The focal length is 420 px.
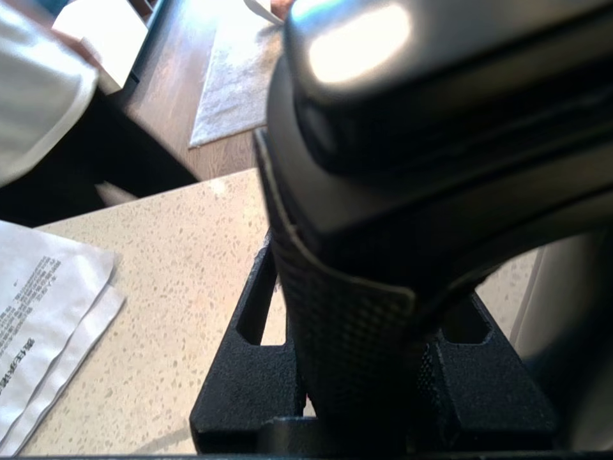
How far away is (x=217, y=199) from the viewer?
0.347 metres

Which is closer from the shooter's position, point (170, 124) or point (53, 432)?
point (53, 432)

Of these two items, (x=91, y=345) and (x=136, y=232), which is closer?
(x=91, y=345)

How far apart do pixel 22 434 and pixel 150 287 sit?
5.09 inches

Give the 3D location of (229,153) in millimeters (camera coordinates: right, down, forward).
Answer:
(-336, -333, 1810)

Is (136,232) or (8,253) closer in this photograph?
(136,232)

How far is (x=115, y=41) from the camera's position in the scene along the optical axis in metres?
2.455

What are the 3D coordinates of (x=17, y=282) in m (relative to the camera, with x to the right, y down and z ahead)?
(-0.268, 0.048, 0.381)

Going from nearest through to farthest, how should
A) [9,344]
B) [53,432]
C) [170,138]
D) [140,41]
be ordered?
1. [53,432]
2. [9,344]
3. [170,138]
4. [140,41]

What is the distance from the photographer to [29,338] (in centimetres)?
33.2

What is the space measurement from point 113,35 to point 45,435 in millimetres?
2715

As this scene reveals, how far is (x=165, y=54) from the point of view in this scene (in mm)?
2646

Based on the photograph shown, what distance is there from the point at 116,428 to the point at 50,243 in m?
0.217

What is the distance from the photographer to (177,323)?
288 mm

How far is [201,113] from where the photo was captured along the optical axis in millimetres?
2081

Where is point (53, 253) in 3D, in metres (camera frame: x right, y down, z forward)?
(-0.237, 0.023, 0.384)

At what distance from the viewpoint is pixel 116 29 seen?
2.497 meters

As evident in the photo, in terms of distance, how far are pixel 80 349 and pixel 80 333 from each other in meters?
0.014

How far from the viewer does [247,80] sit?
2072 millimetres

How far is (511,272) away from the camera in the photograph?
22.2 centimetres

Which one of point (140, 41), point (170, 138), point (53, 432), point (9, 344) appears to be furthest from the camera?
point (140, 41)

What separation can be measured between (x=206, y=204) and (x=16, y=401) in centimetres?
20.3

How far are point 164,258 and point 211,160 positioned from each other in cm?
157.8
